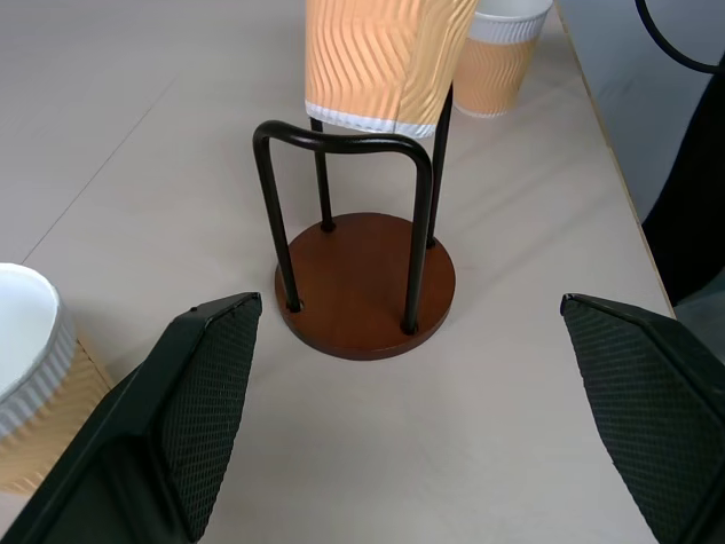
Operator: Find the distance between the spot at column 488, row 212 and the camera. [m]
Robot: The depth is 0.309 m.
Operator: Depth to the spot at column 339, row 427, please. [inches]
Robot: Close to 8.7 in.
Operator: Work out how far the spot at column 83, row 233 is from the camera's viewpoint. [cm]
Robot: About 31.0 cm from the camera.
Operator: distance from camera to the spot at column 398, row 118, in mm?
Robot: Somewhere near 164 mm.
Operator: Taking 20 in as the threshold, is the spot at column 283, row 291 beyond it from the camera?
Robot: No.
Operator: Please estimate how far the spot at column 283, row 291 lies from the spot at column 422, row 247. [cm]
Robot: Around 9.6 cm, point to point.
